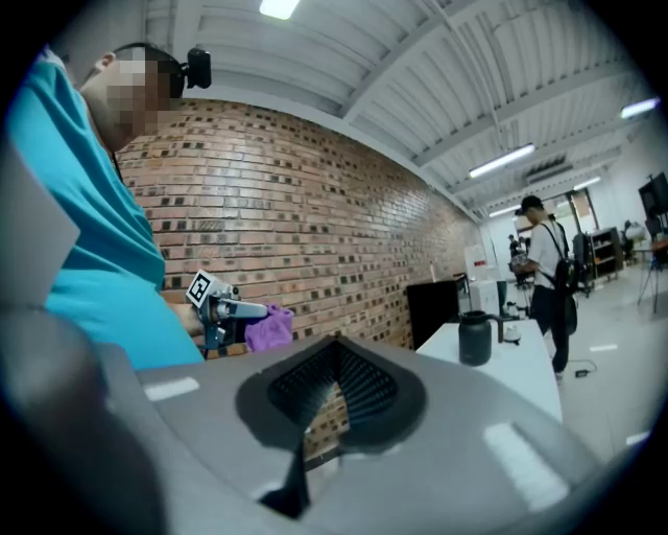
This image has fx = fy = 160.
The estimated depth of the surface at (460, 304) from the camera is 92.7 centimetres.
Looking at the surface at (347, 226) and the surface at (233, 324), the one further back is the surface at (347, 226).
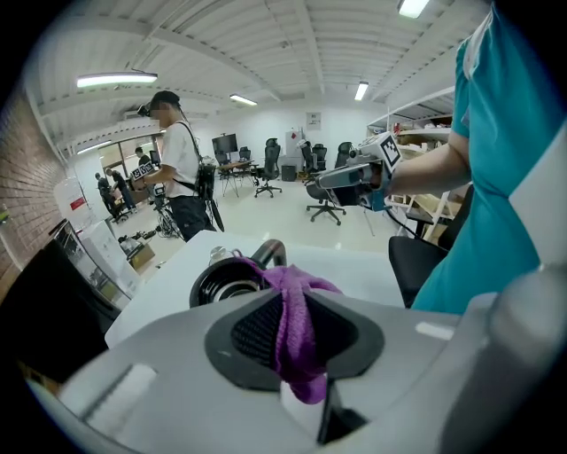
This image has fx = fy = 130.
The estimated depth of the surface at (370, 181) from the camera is 24.1 centimetres.
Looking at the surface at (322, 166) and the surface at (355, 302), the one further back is the surface at (322, 166).
